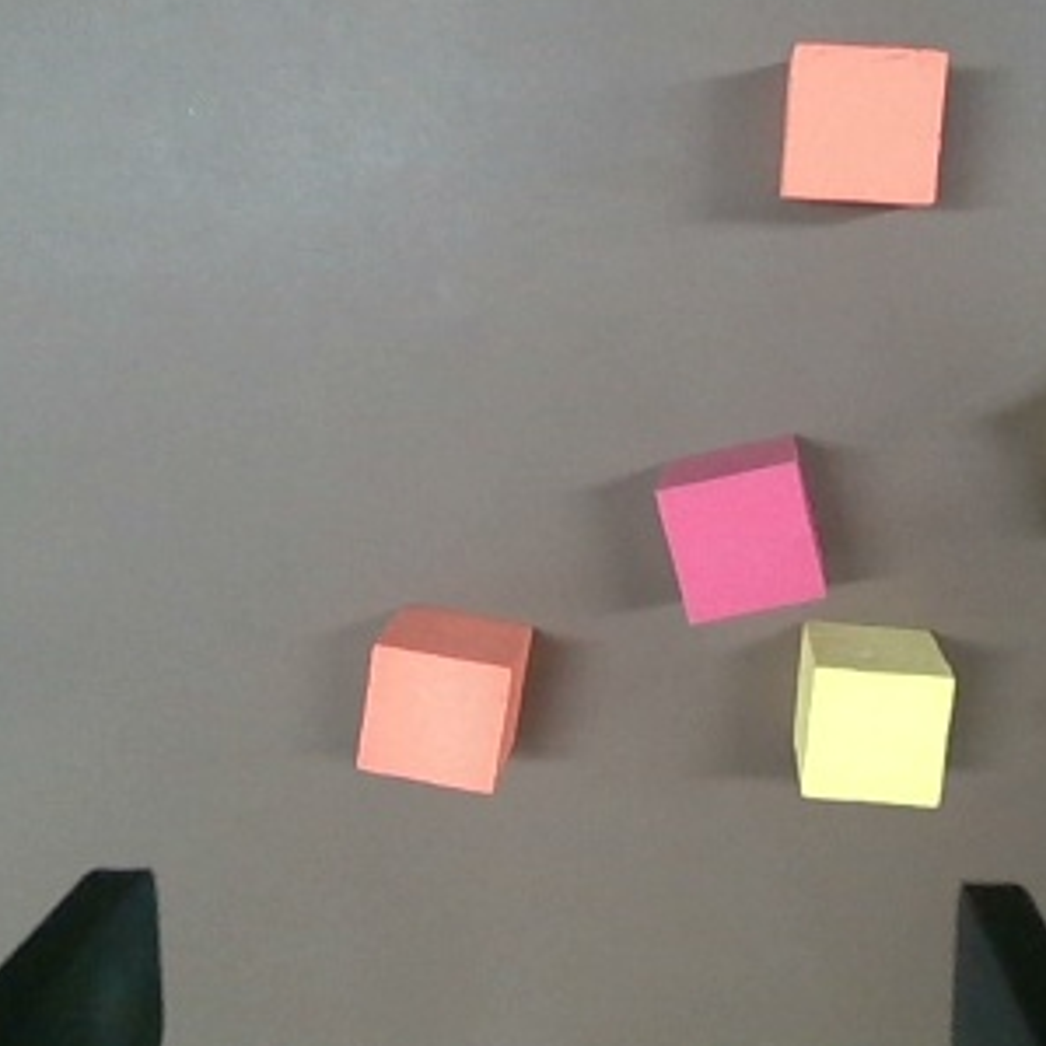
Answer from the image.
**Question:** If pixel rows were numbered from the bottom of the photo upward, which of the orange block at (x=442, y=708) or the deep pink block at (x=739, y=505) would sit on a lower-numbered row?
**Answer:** the orange block

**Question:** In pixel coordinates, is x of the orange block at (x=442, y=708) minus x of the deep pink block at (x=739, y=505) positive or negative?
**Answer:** negative

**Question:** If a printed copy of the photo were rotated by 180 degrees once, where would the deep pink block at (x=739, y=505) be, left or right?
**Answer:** left

